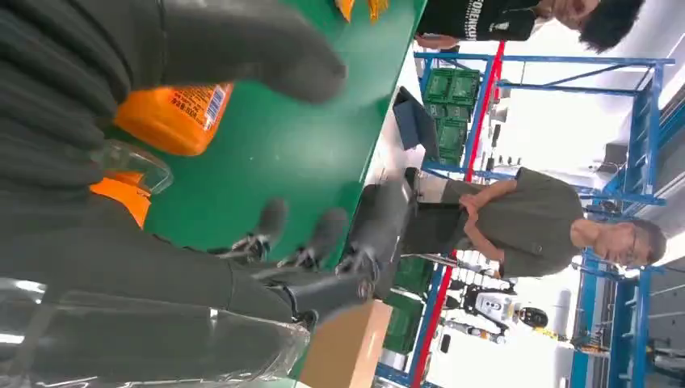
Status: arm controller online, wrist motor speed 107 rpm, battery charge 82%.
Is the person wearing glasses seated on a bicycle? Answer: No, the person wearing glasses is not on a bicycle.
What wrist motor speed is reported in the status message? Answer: 107 rpm
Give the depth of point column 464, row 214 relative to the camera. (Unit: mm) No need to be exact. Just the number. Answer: 1364
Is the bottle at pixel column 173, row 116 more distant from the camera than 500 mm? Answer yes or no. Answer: no
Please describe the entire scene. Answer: The image is turned on its side and shows dark robotic arm and hand parts beside a green work surface holding an orange container and other orange items. Beyond the surface are a cardboard box, a person in glasses and a dark shirt, and part of another person in a black shirt. Blue metal frames, green crates and other equipment fill the brightly lit background.
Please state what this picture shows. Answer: The picture shows a sideways view of a robotic hand over a green work surface with orange items on it, with two people and blue metal racking in the background.
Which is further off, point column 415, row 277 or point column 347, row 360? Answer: point column 415, row 277
